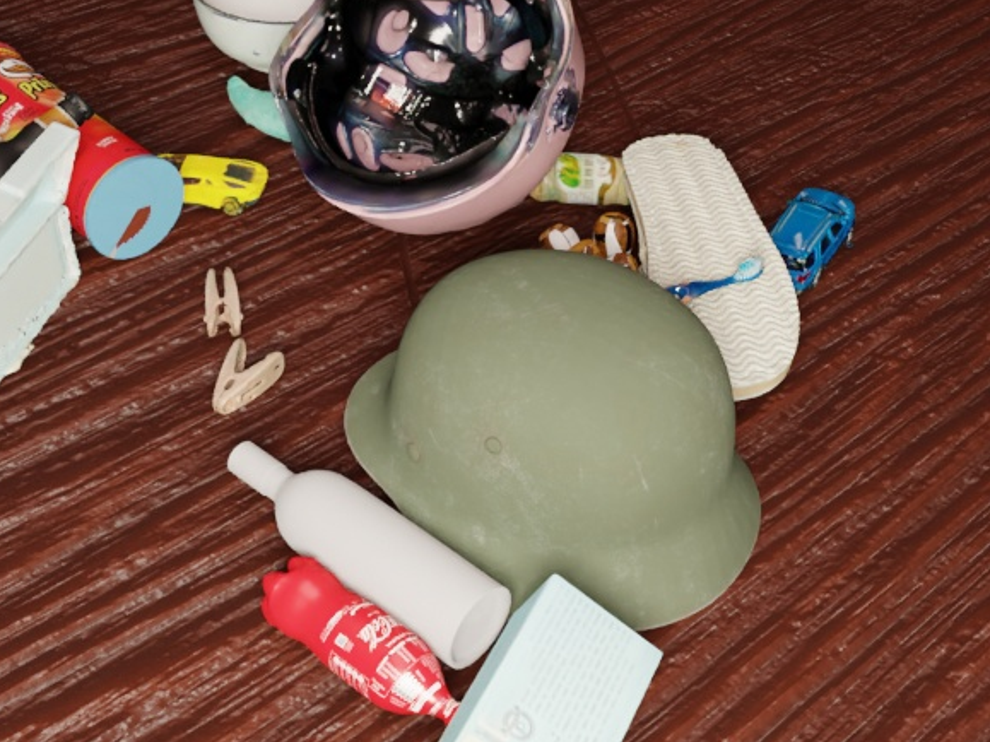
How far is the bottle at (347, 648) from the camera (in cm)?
85.1
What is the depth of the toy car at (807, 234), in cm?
119.8
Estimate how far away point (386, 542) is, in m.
0.881
